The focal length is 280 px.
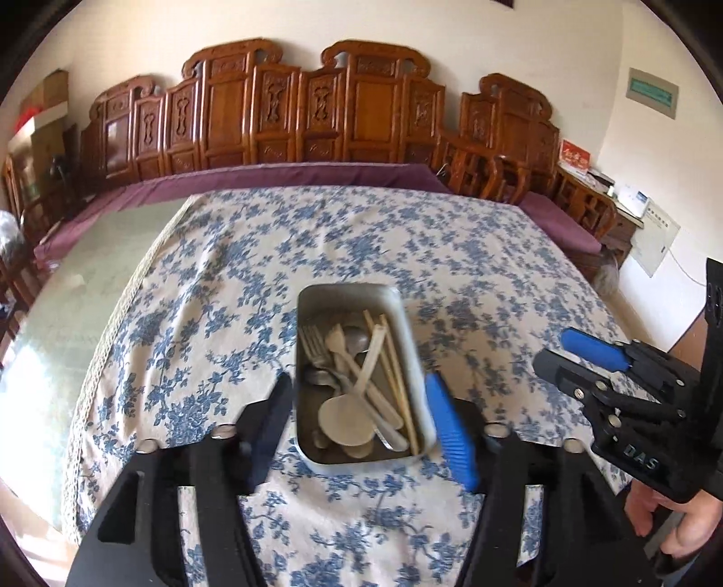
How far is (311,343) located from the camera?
325mm

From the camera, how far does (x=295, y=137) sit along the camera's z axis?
3.546ft

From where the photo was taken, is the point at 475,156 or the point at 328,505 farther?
the point at 475,156

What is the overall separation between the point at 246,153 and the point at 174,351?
1.151 m

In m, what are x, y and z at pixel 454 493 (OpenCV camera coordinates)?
(0.092, 0.185, 0.219)

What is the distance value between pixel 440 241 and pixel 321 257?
242mm

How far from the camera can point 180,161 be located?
1.030 metres

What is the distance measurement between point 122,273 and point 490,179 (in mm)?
1036

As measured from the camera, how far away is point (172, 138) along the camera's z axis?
956 millimetres

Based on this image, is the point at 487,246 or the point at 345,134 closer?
the point at 487,246

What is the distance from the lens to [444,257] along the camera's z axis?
0.490 metres

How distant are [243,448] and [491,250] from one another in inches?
22.84

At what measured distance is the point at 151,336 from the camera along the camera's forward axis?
30.4 centimetres

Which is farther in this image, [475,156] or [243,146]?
[243,146]

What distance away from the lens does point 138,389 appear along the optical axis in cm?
25.0

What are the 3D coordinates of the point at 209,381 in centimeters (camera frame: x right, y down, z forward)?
(-17.5, 8.6, 27.8)

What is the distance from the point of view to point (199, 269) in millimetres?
400

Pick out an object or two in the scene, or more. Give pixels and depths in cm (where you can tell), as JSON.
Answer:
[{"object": "tabletop", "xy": [217, 316], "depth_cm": 34.4}, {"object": "metal tray", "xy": [304, 361]}, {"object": "pale spoon", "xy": [346, 420], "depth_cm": 23.9}]
